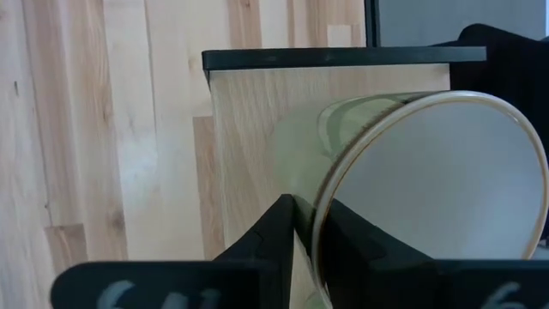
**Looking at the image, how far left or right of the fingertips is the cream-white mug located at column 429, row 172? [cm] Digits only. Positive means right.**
+5.8

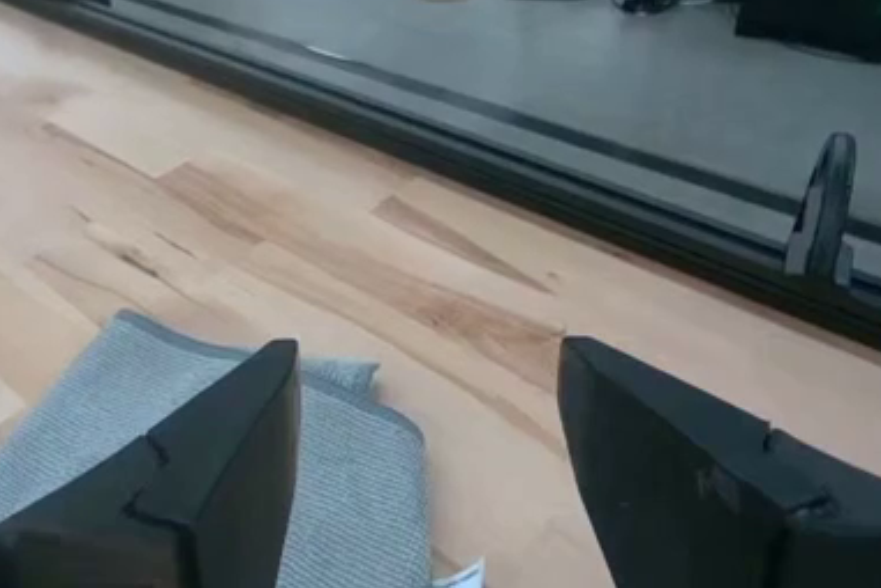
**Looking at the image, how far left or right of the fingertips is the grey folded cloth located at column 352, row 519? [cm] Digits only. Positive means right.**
-1.3

